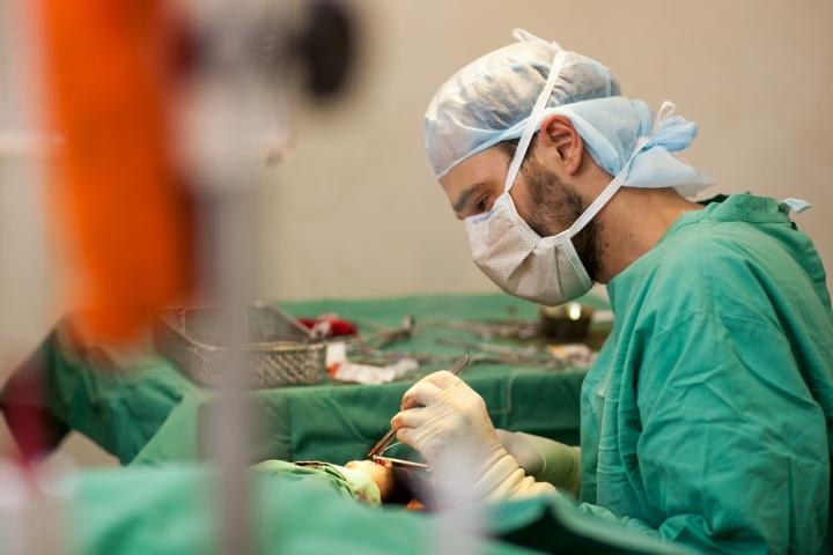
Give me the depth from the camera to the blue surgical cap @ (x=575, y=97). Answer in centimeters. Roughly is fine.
Estimated at 161 cm.

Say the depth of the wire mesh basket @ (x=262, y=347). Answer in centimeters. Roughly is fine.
184 cm.

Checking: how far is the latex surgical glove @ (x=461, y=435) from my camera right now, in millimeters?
The camera is 1491 mm from the latex surgical glove @ (x=461, y=435).

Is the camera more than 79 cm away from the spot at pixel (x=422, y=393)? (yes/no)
Yes

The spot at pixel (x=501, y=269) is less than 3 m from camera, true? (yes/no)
Yes

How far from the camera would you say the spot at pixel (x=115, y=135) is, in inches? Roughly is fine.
About 32 in from the camera.

